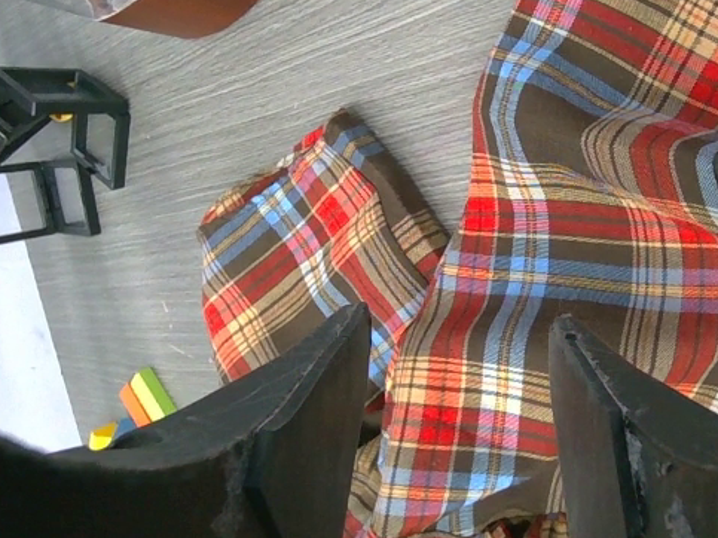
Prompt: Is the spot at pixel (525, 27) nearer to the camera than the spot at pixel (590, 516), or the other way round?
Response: spot at pixel (590, 516)

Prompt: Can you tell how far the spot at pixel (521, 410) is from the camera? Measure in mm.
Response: 296

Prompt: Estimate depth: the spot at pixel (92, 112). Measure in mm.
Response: 549

